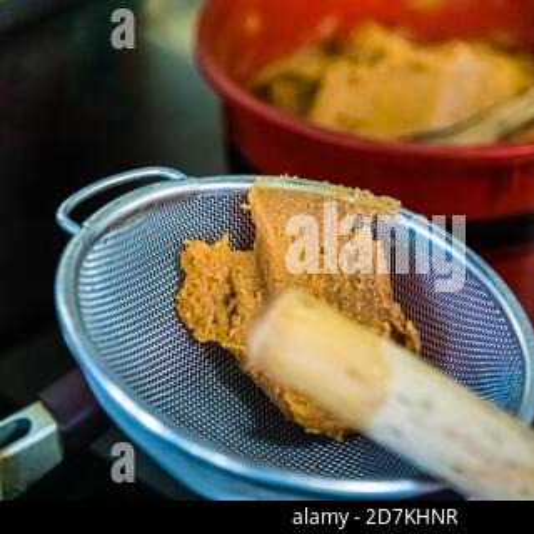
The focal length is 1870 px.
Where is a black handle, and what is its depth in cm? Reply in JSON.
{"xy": [74, 411], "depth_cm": 61.9}
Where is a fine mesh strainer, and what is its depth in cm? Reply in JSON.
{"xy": [209, 379], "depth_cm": 61.5}
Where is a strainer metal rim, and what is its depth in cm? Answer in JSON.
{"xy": [202, 443], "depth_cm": 55.4}
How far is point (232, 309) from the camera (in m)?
0.61
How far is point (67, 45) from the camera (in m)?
0.81
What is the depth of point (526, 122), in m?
0.79
